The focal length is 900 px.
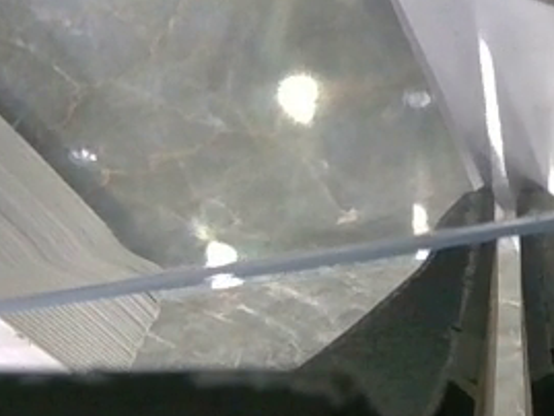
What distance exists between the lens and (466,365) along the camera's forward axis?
0.263 feet

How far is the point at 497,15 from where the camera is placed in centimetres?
11.4

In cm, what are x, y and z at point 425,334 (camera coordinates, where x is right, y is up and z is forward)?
(1.4, -1.2, 8.7)

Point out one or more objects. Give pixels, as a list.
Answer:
- clear box [151,97]

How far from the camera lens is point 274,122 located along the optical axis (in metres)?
0.157

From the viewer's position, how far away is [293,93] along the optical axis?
150 mm

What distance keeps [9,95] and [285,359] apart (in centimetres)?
9.5

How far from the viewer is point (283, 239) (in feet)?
0.607

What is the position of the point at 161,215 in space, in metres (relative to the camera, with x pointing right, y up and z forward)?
(-0.021, -0.001, 0.183)

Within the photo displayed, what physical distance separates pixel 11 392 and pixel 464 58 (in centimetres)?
9.4

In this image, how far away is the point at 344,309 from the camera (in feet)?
0.673

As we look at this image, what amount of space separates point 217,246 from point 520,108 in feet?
0.271

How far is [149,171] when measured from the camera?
174 mm

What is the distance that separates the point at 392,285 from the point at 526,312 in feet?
0.326

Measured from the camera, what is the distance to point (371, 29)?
13.5 centimetres
